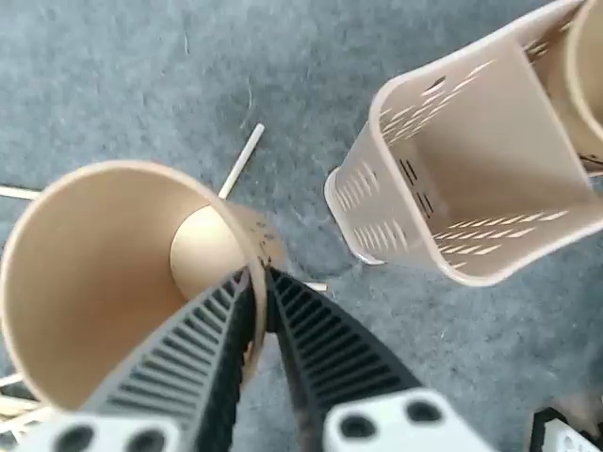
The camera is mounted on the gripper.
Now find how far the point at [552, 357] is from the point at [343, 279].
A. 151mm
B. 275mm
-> A.
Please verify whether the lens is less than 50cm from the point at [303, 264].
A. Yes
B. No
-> A.
